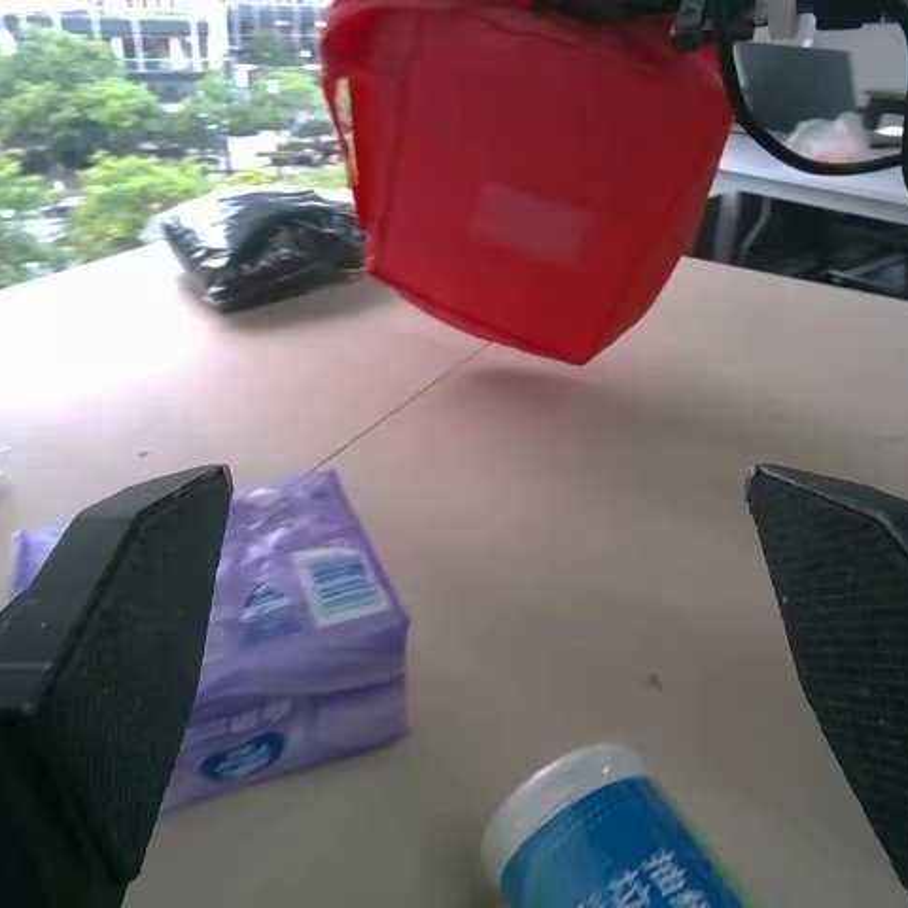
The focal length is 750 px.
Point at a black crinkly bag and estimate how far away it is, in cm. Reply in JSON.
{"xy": [265, 244], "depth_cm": 57.9}
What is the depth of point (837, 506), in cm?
8.1
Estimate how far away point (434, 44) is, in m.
0.34
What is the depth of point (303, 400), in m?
0.47
